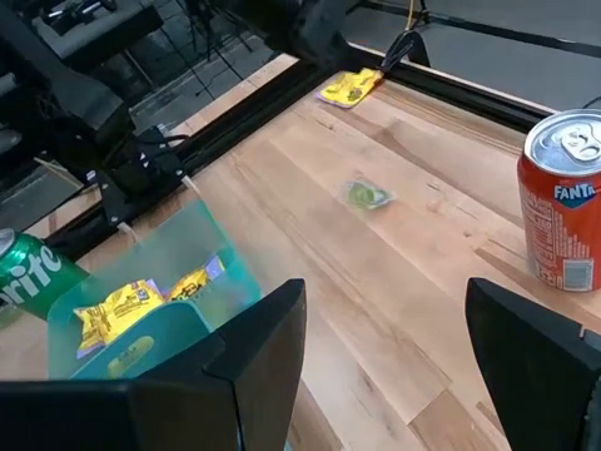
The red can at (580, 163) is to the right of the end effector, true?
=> yes
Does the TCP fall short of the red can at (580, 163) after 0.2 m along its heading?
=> no
